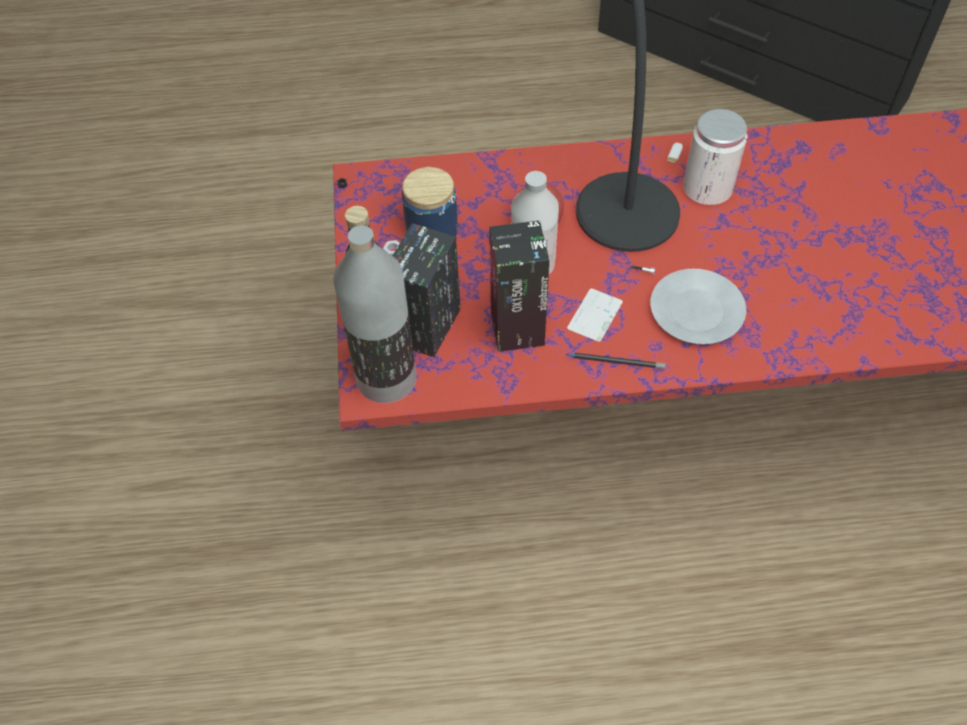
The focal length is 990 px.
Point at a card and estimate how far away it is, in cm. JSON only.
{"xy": [595, 315], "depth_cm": 150.1}
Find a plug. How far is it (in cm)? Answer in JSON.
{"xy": [674, 153], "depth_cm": 168.0}
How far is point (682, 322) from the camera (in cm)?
148.6
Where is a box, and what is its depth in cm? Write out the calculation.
Position in the image: (518, 284)
Endpoints: (490, 286), (547, 285)
Apparent span = √((547 - 490)² + (286 - 285)²) = 57 px
True span ≈ 7.8 cm
Distance from the camera = focal length · true span / apparent span = 990 · 7.8 / 57 = 135.5 cm
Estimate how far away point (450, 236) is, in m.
1.374
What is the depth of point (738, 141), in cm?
151.5
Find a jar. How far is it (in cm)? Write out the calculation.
Position in the image: (430, 200)
Endpoints: (402, 204), (456, 201)
Apparent span = √((456 - 402)² + (204 - 201)²) = 54 px
True span ≈ 8.2 cm
Distance from the camera = focal length · true span / apparent span = 990 · 8.2 / 54 = 150.3 cm
